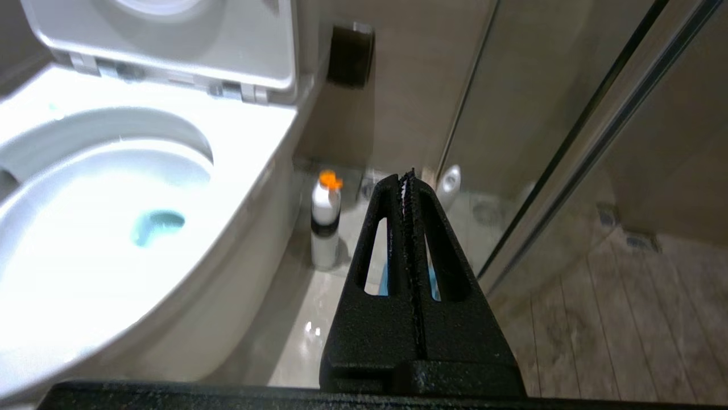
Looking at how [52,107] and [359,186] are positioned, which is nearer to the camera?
[52,107]

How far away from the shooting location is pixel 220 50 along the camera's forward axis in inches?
20.44

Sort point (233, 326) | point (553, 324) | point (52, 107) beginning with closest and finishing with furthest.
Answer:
point (52, 107)
point (233, 326)
point (553, 324)

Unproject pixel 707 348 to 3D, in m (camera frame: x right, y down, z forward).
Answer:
(0.787, 0.323, 0.837)

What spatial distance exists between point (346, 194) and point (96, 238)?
0.586 metres

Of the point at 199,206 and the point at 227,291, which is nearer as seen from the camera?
the point at 199,206

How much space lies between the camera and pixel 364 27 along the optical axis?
0.770 m

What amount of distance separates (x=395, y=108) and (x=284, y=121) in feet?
1.373

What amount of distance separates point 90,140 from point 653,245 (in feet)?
4.389

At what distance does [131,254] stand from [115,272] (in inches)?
1.70

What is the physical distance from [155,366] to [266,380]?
0.280m

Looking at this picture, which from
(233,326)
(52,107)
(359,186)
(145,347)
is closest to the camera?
(145,347)

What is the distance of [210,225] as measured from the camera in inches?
16.83

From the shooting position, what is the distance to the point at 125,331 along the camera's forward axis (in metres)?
0.337

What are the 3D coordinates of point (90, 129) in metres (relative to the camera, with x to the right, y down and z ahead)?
(-0.409, -0.117, 0.541)

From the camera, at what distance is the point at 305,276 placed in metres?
0.841

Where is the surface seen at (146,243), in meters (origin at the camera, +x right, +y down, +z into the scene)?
(-0.369, 0.059, 0.615)

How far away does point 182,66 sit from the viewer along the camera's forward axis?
1.779 ft

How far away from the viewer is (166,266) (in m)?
0.386

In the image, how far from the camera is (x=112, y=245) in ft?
1.893

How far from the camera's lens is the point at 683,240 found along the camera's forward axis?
3.426 ft

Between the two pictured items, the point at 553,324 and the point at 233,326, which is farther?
the point at 553,324

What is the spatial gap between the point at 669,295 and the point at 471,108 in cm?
70.2
